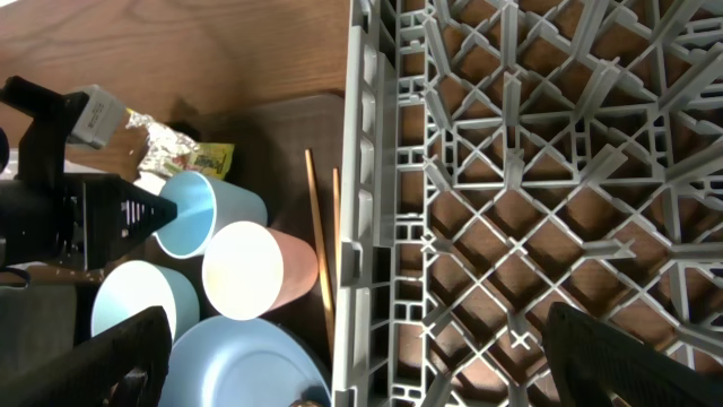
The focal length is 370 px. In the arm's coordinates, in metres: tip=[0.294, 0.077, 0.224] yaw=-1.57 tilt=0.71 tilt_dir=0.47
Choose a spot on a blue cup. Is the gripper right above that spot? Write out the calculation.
Blue cup: pixel (215, 202)
Where the gripper would land: (458, 292)
Gap right in the picture ~ -0.187 m
Gap up in the picture ~ 0.073 m
Picture right, in the arm's axes = (cos(yaw), sin(yaw)) = (cos(-1.57), sin(-1.57)) = (0.001, -1.000)
Picture up, in the arm's axes = (-sin(yaw), cos(yaw)) = (1.000, 0.001)
Move = gap right * picture right + gap up * picture up = -0.187 * (0.001, -1.000) + 0.073 * (1.000, 0.001) = (0.073, 0.187) m
New position = tip + move = (0.294, 0.077) + (0.073, 0.187) = (0.367, 0.264) m
Length of the move = sqrt(0.073**2 + 0.187**2) = 0.201 m
Lined up (within 0.02 m)? 0.201 >= 0.02, so no
